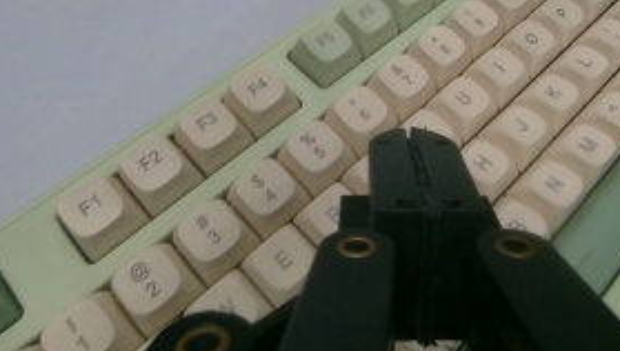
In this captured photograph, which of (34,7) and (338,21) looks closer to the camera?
(338,21)

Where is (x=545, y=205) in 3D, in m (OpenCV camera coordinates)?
(0.067, 0.009, 0.132)

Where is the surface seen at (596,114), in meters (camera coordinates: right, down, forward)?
(0.092, -0.019, 0.146)

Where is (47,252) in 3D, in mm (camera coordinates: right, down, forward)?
(-71, 21, 141)

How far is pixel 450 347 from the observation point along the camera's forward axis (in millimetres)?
113

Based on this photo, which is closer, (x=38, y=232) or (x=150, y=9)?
(x=38, y=232)

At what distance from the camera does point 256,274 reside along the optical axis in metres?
0.130

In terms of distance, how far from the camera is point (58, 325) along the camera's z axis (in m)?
0.125

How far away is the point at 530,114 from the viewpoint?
147 millimetres

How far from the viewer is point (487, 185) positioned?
0.137m

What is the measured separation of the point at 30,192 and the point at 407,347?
147 millimetres

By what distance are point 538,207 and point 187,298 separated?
0.325 feet

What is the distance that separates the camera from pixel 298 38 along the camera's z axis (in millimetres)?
161

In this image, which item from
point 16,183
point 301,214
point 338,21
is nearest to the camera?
point 301,214

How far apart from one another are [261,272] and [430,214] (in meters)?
0.068

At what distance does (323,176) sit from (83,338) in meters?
0.072

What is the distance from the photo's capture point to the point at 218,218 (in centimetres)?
13.5

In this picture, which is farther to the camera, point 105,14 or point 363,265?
point 105,14

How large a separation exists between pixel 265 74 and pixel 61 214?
6.9 cm

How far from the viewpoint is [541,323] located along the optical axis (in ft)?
0.170

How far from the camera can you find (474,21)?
163mm

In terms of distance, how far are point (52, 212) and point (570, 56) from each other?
17.2 centimetres

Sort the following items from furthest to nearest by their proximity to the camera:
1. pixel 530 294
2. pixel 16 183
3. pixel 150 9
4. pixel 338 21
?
pixel 150 9 > pixel 16 183 > pixel 338 21 > pixel 530 294
